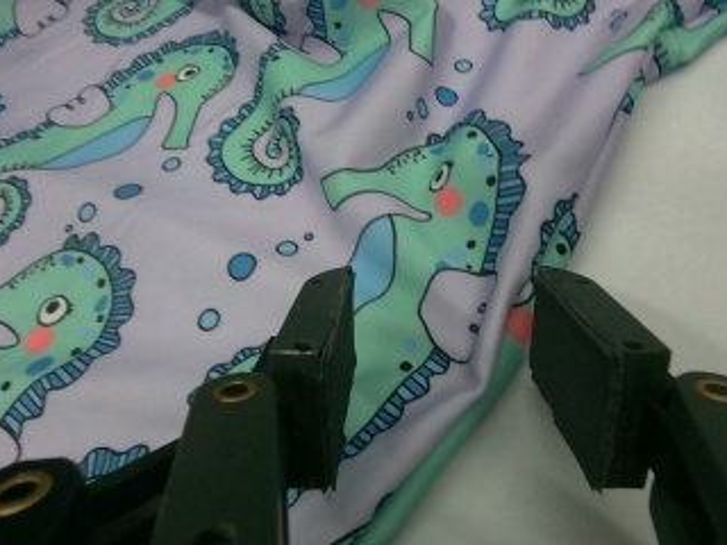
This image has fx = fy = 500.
> Find the real distance, not the image one, between the surface at [403, 235] and the surface at [657, 223]. Tell me briefly.
The distance is about 6.6cm.
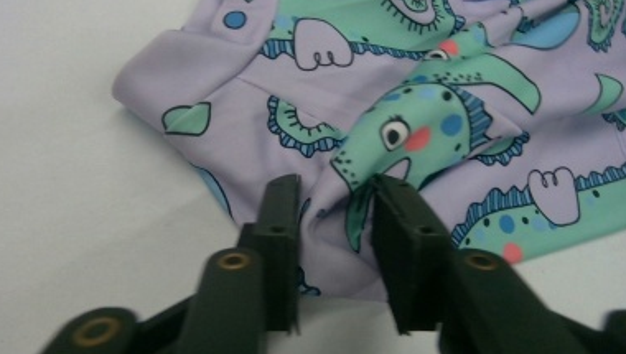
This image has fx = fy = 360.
> Find the real distance, not the image one, between the surface at [420, 119] and the surface at [60, 308]. Tell me briefly.
The distance is about 10.9cm.
